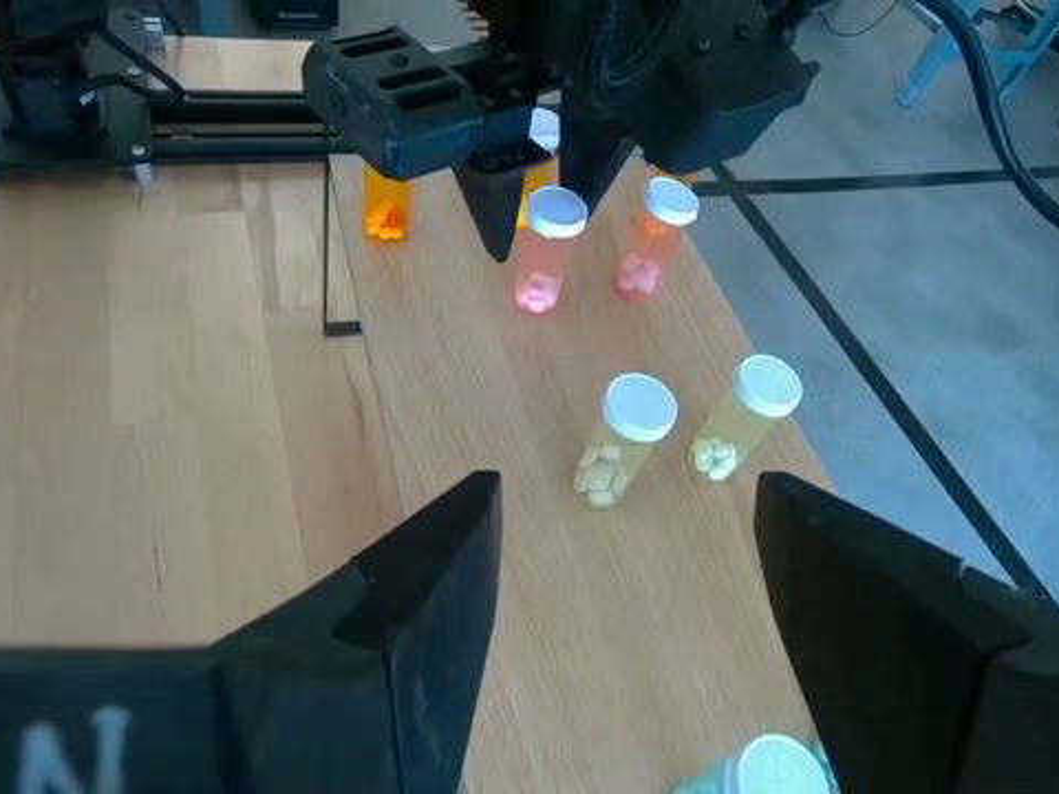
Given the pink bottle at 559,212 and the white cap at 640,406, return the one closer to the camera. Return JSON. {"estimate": "white cap"}
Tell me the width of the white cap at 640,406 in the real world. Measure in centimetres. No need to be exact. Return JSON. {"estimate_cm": 3}
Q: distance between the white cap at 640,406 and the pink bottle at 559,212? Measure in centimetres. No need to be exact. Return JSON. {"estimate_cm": 10}
